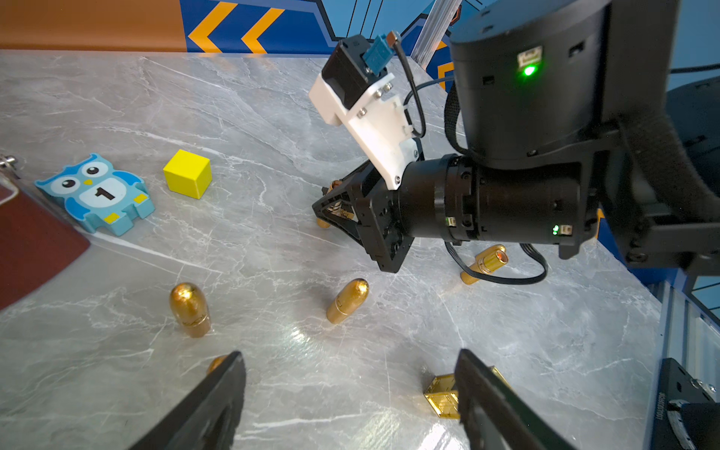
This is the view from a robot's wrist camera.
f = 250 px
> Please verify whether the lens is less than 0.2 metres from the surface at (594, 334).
No
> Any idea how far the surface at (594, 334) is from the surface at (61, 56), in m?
0.757 metres
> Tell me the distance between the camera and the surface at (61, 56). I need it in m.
0.298 metres
